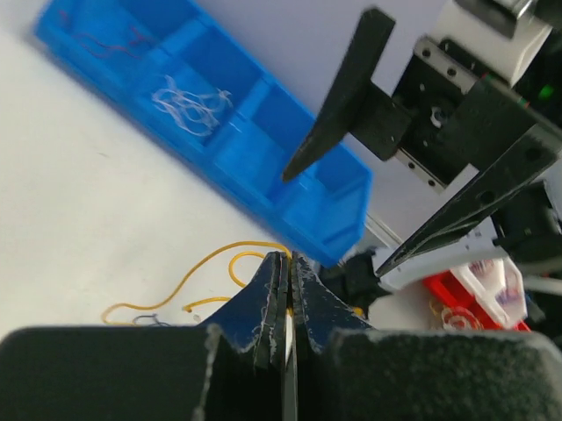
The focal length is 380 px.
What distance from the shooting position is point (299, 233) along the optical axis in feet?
2.299

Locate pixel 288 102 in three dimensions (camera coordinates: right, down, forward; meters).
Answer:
(0.017, -0.224, 0.779)

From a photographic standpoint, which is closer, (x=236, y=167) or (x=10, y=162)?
(x=10, y=162)

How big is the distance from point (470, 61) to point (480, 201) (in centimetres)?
8.6

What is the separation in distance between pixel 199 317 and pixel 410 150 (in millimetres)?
403

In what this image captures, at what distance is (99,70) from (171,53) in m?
0.111

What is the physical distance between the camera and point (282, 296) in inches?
3.84

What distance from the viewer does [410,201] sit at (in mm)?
927

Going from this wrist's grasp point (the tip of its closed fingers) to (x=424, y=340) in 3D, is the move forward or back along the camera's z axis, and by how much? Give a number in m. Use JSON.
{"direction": "back", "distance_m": 0.118}

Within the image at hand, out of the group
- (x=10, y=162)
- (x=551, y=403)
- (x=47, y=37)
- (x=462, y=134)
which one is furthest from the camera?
(x=47, y=37)

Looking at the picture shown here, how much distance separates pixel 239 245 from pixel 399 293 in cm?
46.4

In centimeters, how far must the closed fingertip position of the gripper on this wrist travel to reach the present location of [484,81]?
15.9

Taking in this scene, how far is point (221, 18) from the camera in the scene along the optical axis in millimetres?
749

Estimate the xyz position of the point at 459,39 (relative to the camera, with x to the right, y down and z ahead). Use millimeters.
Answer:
(108, -103, 224)

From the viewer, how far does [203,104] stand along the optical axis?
0.762m

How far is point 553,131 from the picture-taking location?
20.2cm

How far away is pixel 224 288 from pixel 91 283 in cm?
19.5

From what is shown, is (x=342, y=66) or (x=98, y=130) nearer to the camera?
(x=342, y=66)

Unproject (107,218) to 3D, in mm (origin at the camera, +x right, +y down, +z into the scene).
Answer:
(-243, 11, 542)

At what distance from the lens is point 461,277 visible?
0.907 meters

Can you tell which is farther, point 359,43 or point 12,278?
point 12,278

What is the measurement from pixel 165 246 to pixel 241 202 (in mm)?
165

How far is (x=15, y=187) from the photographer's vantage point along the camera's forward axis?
0.485 metres

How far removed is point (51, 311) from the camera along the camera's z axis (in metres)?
0.449

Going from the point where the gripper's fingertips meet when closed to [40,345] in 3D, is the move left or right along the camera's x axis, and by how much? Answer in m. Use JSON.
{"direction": "left", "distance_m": 0.025}

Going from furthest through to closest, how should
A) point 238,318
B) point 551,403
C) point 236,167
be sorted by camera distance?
1. point 236,167
2. point 238,318
3. point 551,403

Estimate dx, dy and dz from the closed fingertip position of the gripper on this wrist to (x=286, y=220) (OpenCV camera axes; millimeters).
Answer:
(7, -1, 538)
